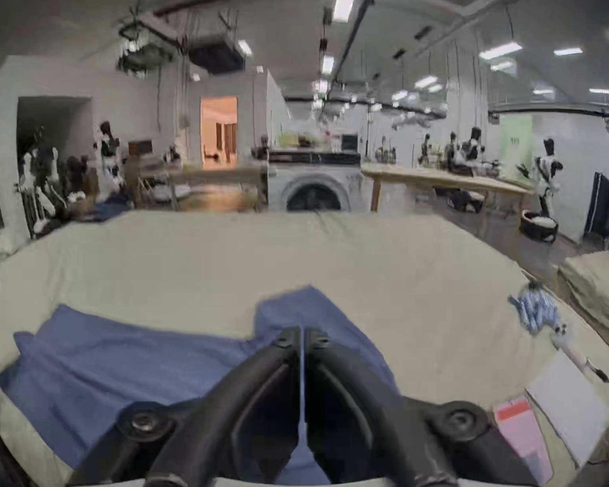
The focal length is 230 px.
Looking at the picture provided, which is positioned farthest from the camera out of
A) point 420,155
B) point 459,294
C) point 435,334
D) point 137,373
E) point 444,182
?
point 420,155

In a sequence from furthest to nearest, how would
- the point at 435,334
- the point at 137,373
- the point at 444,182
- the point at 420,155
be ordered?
the point at 420,155, the point at 444,182, the point at 435,334, the point at 137,373

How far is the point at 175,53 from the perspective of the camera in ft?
12.717

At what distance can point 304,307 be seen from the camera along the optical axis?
0.396 metres

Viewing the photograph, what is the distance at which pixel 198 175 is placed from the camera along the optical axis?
57.21 inches

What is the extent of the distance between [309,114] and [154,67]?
17.130 ft

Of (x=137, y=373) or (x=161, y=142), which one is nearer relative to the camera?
(x=137, y=373)

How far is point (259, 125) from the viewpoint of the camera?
556.1 cm

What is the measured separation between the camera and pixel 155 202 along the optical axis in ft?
11.753

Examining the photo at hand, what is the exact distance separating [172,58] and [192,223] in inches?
249.98

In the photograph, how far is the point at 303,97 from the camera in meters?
6.826

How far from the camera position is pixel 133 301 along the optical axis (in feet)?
1.246

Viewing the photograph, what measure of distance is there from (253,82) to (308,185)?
5639 mm

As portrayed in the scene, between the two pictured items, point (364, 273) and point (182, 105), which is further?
point (182, 105)

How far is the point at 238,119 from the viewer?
17.864 ft

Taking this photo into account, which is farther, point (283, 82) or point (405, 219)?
point (283, 82)

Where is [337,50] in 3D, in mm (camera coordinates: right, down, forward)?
(1205, -6782, 5989)

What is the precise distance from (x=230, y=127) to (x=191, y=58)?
2432mm

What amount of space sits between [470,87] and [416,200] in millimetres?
4163

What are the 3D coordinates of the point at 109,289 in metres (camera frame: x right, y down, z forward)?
(-0.459, 0.118, 0.398)

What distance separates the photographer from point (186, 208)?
5.624 ft

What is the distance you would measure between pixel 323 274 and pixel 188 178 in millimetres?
1424

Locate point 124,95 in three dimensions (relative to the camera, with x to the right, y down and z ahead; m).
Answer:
(-4.296, -3.436, 3.415)
